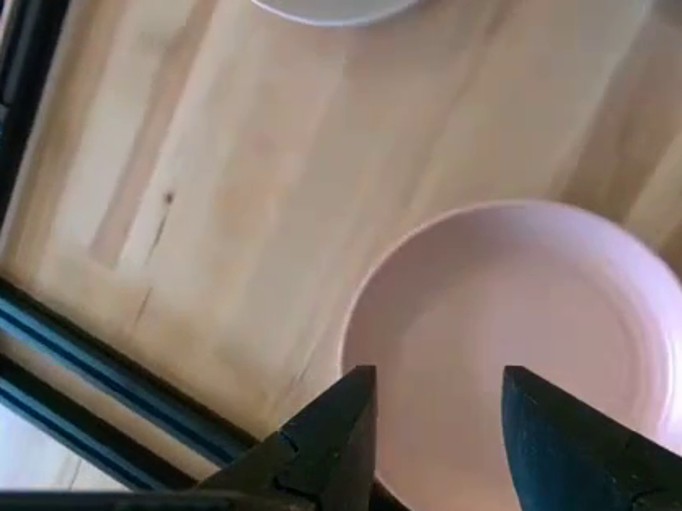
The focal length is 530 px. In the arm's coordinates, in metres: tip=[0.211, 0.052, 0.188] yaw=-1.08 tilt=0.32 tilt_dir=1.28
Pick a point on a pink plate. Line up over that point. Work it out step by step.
Pink plate: pixel (519, 284)
Spot straight below the gripper: (498, 289)
Gap right in the image ≈ 0.012 m
Gap up in the image ≈ 0.003 m
Image right, in the arm's axes = (cos(yaw), sin(yaw)) = (cos(-1.08), sin(-1.08)) = (0.471, -0.882)
Image up, in the arm's axes = (-sin(yaw), cos(yaw)) = (0.882, 0.471)
Move = gap right × image right + gap up × image up = 0.012 × (0.471, -0.882) + 0.003 × (0.882, 0.471) = (0.008, -0.009) m
Target = tip + move = (0.211, 0.052) + (0.008, -0.009) = (0.219, 0.043) m
Length of the move = √(0.008² + (-0.009)²) = 0.012 m
Lined up already (within 0.02 m)? 0.012 < 0.02, so yes
